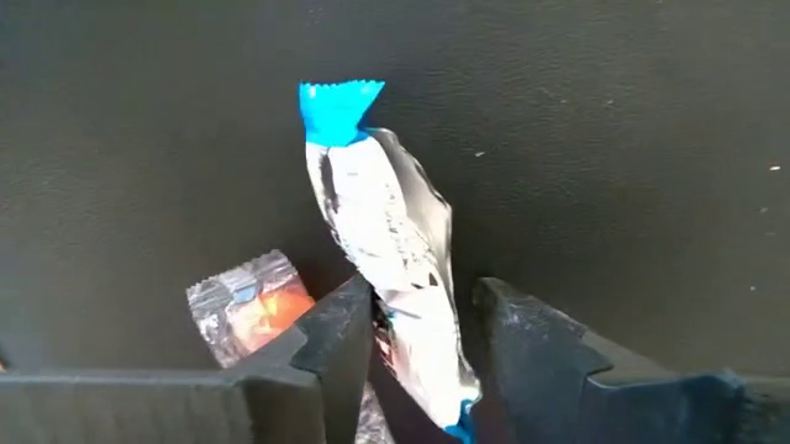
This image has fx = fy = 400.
To stack the blue-and-white wrapped candy seen at (369, 185) on top of the orange-red sweet seen at (247, 302), which way across the picture must the blue-and-white wrapped candy seen at (369, 185) be moved, left or right?
Left.
A scan reads the image's pixels row by row starting from the bottom. Which does it reach first, the orange-red sweet seen at (247, 302) or the blue-and-white wrapped candy seen at (369, 185)?
The orange-red sweet.
If the picture were rotated 90 degrees to the left, would the blue-and-white wrapped candy seen at (369, 185) sit above or below the orange-red sweet seen at (247, 302)?
Above.
